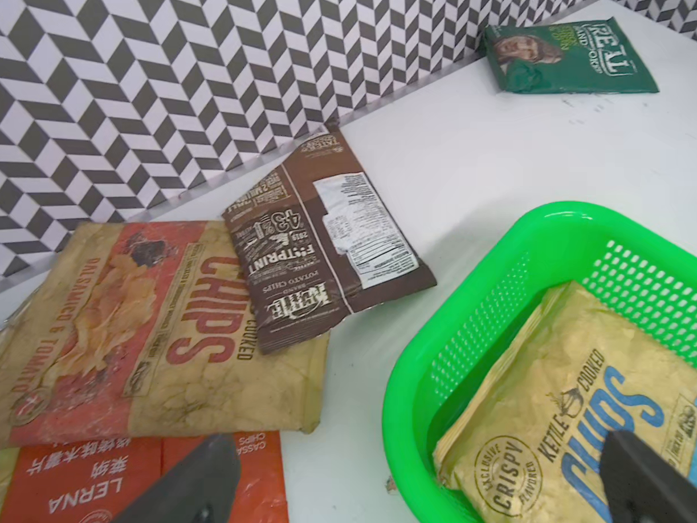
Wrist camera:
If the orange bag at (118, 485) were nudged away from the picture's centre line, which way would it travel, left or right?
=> left
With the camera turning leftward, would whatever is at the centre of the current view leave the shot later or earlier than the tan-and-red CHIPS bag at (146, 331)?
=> earlier
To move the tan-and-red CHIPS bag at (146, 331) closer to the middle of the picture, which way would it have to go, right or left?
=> right
